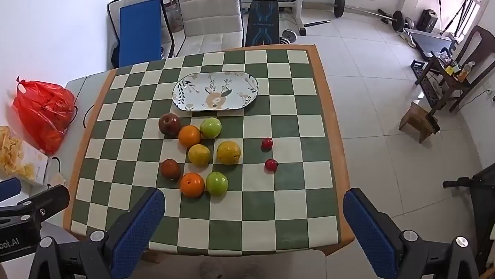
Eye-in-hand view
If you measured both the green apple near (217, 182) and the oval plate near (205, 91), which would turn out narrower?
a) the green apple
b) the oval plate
a

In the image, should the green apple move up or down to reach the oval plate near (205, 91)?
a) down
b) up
b

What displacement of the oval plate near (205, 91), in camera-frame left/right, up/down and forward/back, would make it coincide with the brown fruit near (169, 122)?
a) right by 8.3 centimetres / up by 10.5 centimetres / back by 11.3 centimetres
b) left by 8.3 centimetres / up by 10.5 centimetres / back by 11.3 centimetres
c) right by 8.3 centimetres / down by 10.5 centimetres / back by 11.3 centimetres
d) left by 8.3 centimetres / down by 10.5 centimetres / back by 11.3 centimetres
d

